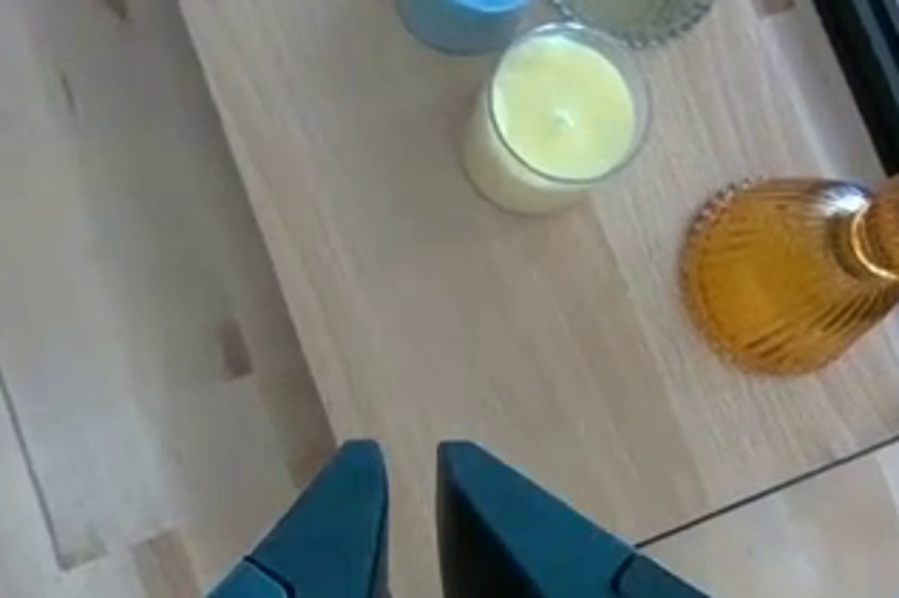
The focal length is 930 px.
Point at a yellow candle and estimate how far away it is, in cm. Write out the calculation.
Pixel: (562, 109)
Endpoints: (516, 210), (602, 37)
Size in the image = √((602 − 516)² + (210 − 37)²) = 193 px
Physical size ≈ 5.8 cm
Distance from the camera = focal length × physical size / size in the image = 930 × 5.8 / 193 = 27.9 cm
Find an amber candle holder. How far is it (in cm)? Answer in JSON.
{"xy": [809, 250], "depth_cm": 28.1}
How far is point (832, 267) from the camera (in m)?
0.276
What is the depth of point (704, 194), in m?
0.320
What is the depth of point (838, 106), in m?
0.379
